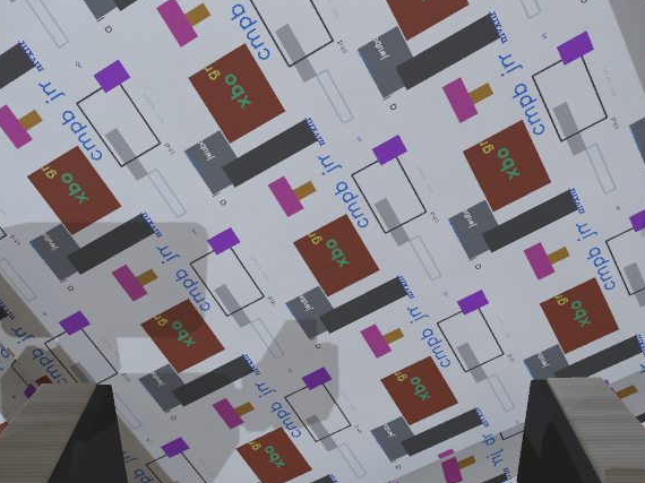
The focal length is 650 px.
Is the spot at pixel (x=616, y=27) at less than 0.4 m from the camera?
Yep
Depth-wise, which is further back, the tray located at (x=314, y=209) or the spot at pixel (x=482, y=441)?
The spot at pixel (x=482, y=441) sits farther back.
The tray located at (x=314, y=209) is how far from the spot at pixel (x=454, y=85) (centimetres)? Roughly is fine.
Around 7 cm.
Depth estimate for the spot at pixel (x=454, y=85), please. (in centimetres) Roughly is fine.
The spot at pixel (x=454, y=85) sits about 22 cm away.
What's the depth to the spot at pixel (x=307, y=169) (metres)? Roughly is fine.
Close to 0.23 m.
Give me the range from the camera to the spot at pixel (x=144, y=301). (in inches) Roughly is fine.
About 10 in.
